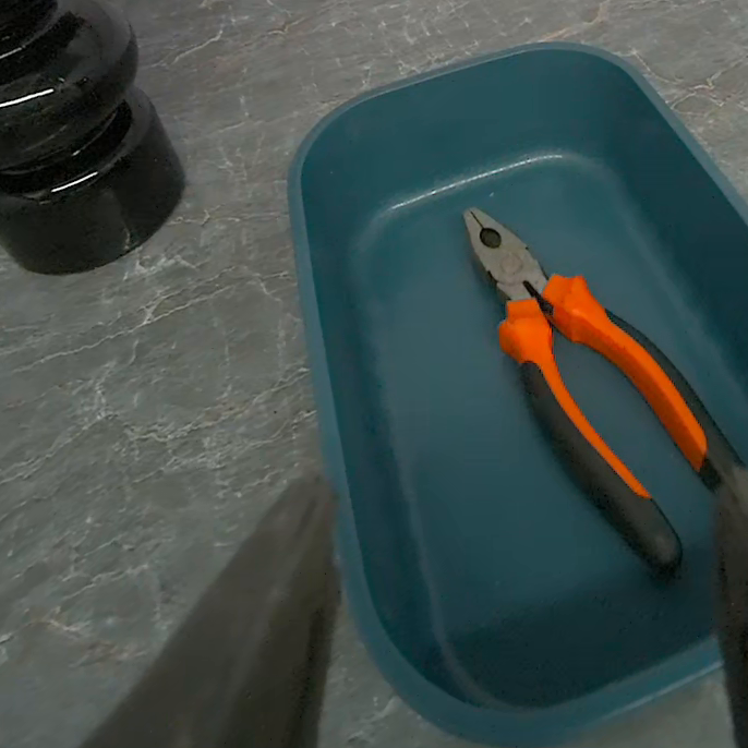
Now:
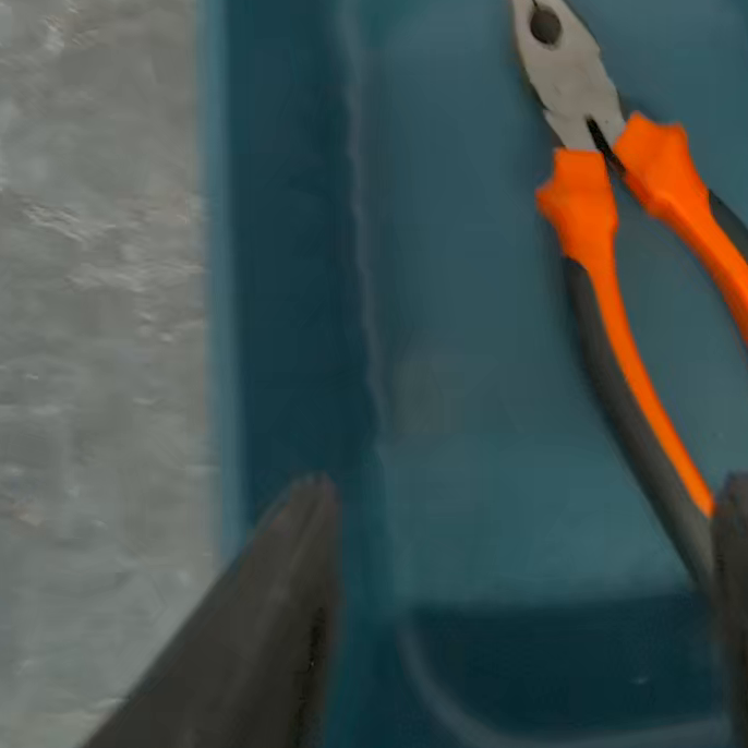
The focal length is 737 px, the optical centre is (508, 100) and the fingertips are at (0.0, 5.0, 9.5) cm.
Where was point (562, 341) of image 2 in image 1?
[524, 418]
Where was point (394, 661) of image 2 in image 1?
[441, 678]
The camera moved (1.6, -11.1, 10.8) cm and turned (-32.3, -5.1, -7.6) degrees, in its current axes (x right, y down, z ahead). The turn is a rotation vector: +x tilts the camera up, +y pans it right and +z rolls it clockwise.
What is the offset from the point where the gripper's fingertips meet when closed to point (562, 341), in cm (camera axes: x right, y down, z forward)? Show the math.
In image 1: (524, 418)
Lens distortion: small
Corrected for the turn = (524, 418) rotated by (32.3, 5.1, 7.6) degrees = (576, -11)
Disparity in y = -11 - 341 = -352 px
Pixels from centre = -11 - 100 = -111 px
Depth = (focal length * move down - pixels from centre * move ahead) / disparity = (737 * (-11.1) - (-111) * 10.8) / (-352) = (-8180.7 - (-1198.8)) / (-352) = -6981.9 / (-352) = 19.8 cm
Right of the camera ≈ 1.4 cm
Down from the camera ≈ 6.1 cm
Offset = (right, down, depth) - fingertips = (1.4, 6.1, 19.8) - (0.0, 5.0, 9.5) = (1.4, 1.1, 10.3) cm
Between the fingers? no
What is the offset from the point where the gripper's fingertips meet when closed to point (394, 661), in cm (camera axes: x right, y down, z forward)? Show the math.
In image 1: (441, 678)
Lens distortion: small
Corrected for the turn = (441, 678) rotated by (32.3, 5.1, 7.6) degrees = (480, 168)
Disparity in y = 168 - 661 = -493 px
Pixels from centre = 168 - 100 = 68 px
Depth = (focal length * move down - pixels from centre * move ahead) / disparity = (737 * (-11.1) - 68 * 10.8) / (-493) = (-8180.7 - 734.4) / (-493) = -8915.1 / (-493) = 18.1 cm
Right of the camera ≈ -2.8 cm
Down from the camera ≈ 12.9 cm
Offset = (right, down, depth) - fingertips = (-2.8, 12.9, 18.1) - (0.0, 5.0, 9.5) = (-2.8, 7.9, 8.6) cm
Between the fingers? no
